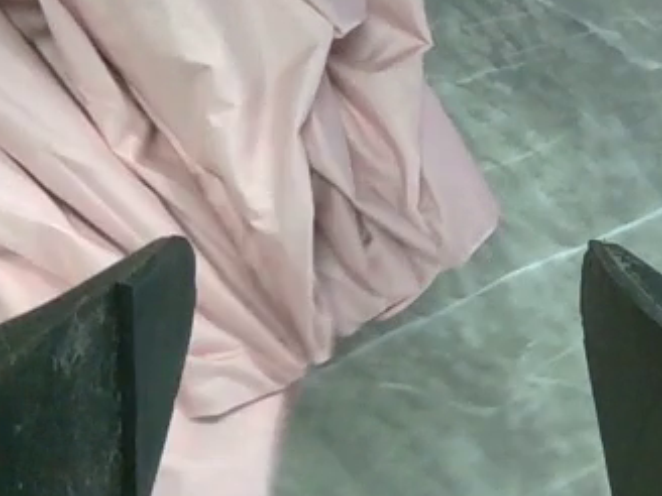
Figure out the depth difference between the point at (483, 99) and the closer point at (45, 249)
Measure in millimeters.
101
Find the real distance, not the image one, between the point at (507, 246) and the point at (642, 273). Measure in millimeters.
196
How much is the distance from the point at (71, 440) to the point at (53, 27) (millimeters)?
131
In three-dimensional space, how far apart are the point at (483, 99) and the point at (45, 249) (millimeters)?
171
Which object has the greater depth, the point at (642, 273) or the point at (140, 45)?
point at (140, 45)
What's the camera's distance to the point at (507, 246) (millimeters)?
316
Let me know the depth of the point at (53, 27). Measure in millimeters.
208
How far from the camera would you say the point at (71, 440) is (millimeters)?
106
